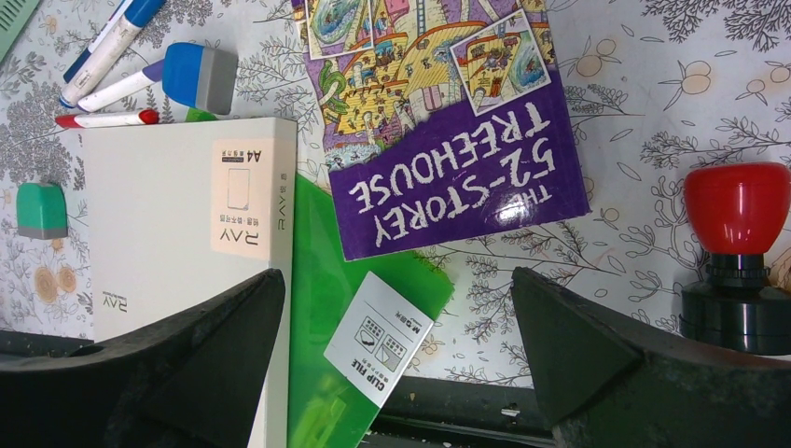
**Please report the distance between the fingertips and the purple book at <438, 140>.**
3.6 inches.

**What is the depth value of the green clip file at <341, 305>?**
10.6 inches.

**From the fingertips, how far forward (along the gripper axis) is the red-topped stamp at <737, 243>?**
0.7 inches.

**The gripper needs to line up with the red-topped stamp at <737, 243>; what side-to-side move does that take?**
5.5 inches to the right.

